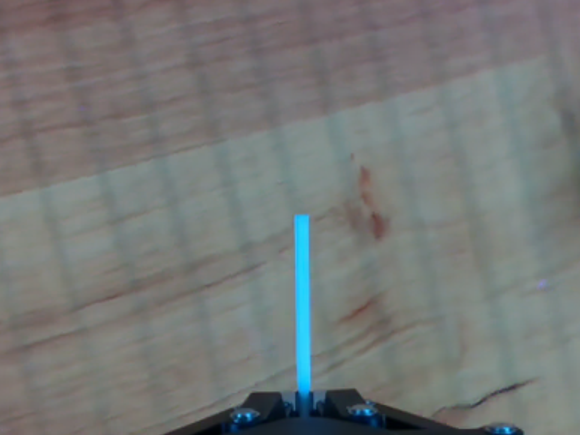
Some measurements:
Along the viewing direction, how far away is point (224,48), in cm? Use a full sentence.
The range from the camera to point (224,48) is 46.1 centimeters.

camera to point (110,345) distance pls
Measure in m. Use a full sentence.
In this image, the depth of point (110,345) is roughly 0.461 meters.

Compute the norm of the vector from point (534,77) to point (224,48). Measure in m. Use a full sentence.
Taking depth into account, point (534,77) and point (224,48) are 0.219 meters apart.

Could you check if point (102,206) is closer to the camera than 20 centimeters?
No.

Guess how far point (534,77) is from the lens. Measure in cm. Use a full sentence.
From the lens, point (534,77) is about 47.8 centimeters away.

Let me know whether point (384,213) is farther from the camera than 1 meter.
No.

